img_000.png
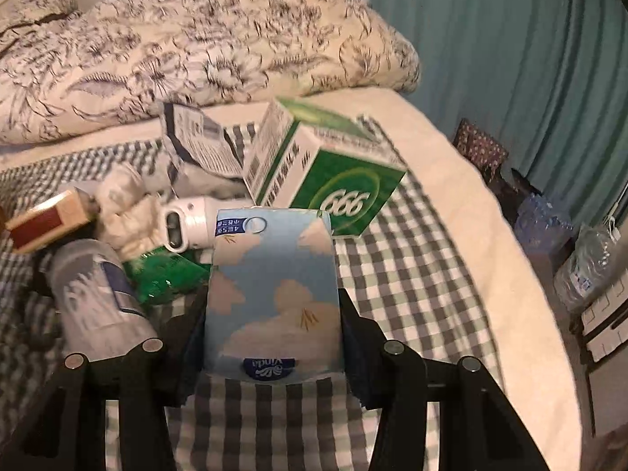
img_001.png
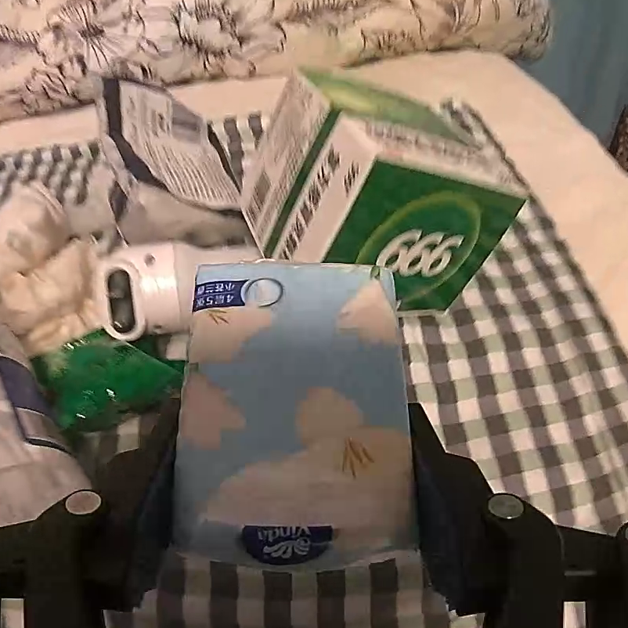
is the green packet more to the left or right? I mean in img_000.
left
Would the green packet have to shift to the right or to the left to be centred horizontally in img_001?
right
